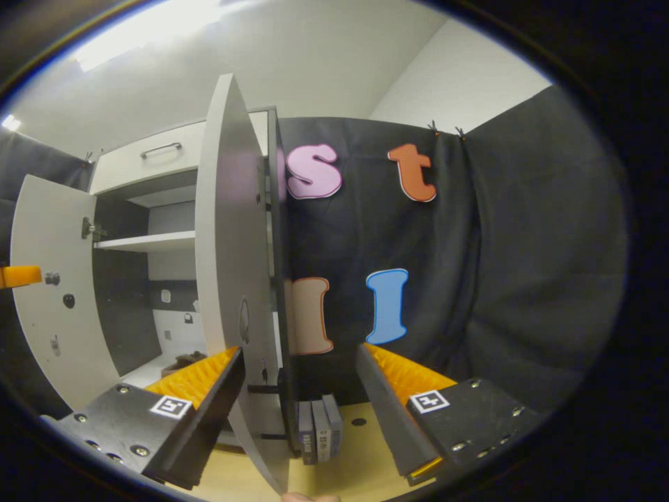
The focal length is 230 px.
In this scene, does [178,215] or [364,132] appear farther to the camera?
[364,132]

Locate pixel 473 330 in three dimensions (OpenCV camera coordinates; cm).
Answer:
(56.3, 34.0, 70.9)

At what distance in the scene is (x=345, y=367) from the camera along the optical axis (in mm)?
657

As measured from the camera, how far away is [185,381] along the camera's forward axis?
0.254 ft

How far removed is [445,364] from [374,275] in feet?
1.82

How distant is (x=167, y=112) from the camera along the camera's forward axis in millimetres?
1191

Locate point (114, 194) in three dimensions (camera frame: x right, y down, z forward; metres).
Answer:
(-0.550, -0.177, 0.346)

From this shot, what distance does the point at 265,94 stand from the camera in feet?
4.67

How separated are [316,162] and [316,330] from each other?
61.3 cm

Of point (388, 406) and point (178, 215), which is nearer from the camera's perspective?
point (388, 406)

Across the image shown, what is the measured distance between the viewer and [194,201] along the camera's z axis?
0.63 meters

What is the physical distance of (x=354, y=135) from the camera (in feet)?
2.42

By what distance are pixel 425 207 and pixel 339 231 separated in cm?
33.5

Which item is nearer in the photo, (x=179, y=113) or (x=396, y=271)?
(x=396, y=271)

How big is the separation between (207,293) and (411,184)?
769 millimetres

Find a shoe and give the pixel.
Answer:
[184, 361]

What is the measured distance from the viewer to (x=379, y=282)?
69.0 cm

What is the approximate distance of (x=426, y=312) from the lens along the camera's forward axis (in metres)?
0.71
